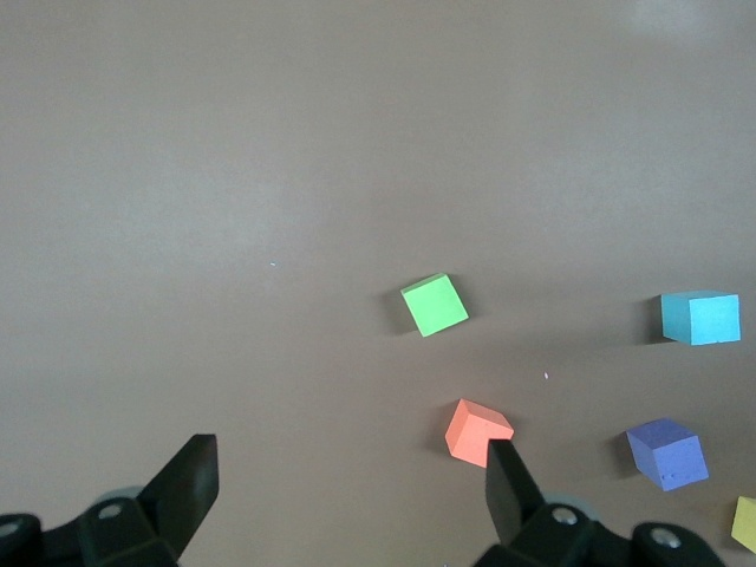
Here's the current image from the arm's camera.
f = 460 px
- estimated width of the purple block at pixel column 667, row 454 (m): 0.084
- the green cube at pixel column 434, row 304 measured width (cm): 5.9
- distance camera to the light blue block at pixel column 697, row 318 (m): 0.562
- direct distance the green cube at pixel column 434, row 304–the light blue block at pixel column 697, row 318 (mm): 328
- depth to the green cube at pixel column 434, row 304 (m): 0.560
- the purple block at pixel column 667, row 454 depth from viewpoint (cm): 58.0
